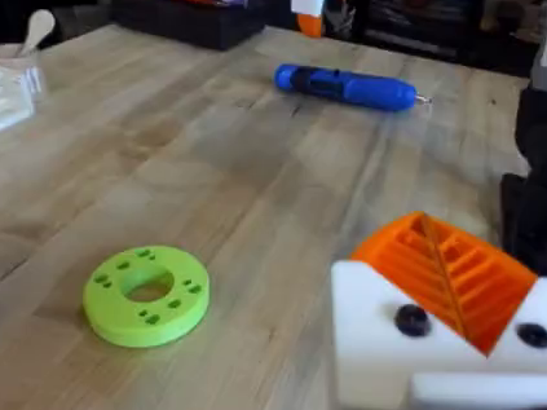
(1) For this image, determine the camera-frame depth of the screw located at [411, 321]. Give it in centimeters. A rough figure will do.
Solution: 11
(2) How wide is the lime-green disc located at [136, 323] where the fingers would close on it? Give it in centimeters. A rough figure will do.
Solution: 9
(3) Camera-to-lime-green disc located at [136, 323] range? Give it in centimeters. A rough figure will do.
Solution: 32
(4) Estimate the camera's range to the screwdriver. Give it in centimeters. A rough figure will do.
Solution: 67
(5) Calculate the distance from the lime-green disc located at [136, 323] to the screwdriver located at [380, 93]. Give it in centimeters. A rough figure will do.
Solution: 48
